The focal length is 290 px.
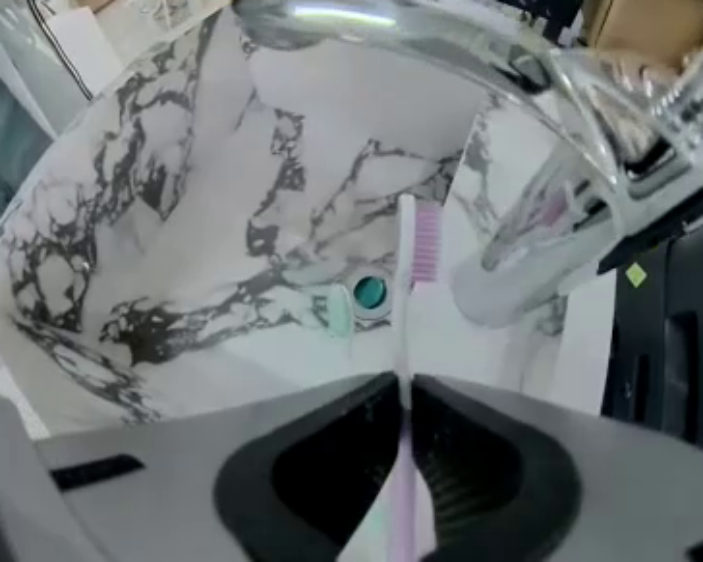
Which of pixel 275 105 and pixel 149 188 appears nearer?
pixel 149 188

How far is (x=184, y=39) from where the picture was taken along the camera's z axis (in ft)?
0.77

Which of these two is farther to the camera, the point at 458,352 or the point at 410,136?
the point at 410,136

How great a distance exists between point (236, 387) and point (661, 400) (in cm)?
54.2

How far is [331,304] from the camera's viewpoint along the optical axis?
1.034 feet

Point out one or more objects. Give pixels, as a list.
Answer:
- toothbrush [402,294]

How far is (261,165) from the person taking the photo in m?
0.36

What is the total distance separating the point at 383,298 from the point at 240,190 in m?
0.22

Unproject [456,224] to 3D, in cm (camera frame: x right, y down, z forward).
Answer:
(7.0, -3.7, 18.4)

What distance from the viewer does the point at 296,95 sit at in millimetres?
351

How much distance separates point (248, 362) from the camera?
30.5 centimetres

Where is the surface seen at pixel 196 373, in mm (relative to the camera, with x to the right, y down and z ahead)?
(-167, 100, 304)

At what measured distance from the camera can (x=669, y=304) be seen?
11.35 inches

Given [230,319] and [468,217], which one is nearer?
[468,217]

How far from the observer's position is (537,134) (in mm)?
197

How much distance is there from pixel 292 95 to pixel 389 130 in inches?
5.75

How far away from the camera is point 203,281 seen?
1.079 feet

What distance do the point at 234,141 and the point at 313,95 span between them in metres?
0.13
